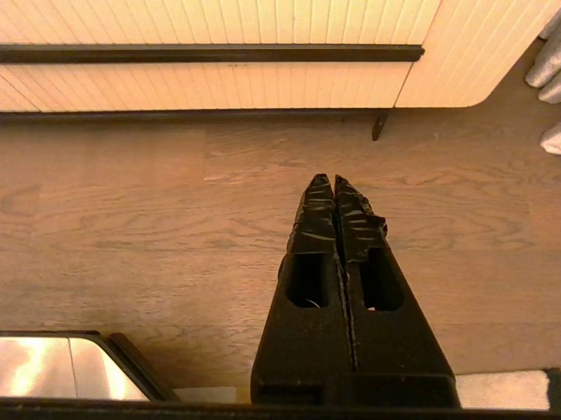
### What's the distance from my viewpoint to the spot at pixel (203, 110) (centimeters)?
Its depth is about 69.2 cm.

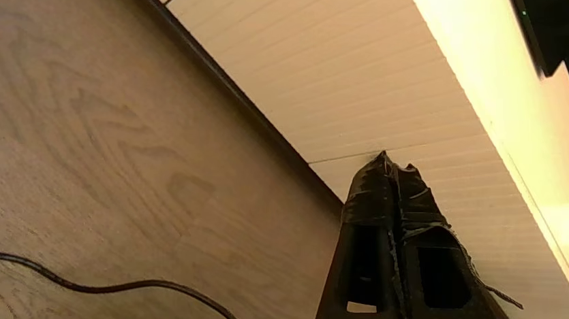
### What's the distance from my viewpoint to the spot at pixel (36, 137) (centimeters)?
Its depth is about 60.5 cm.

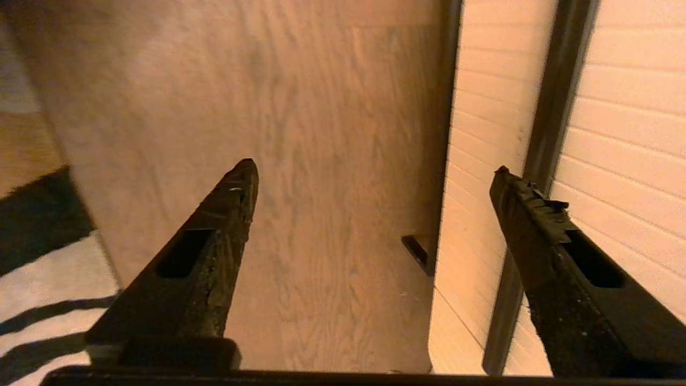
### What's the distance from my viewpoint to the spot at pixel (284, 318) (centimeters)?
Its depth is about 61.2 cm.

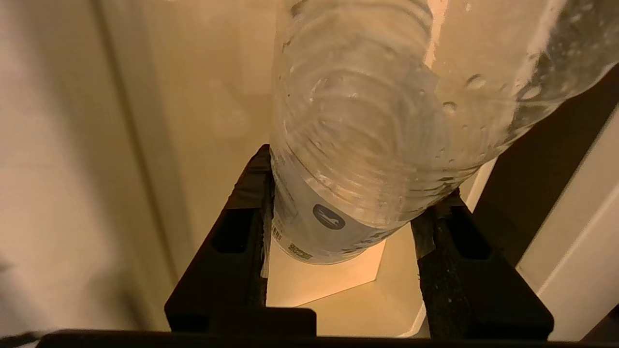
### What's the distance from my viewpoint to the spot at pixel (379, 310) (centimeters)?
Its depth is about 32.5 cm.

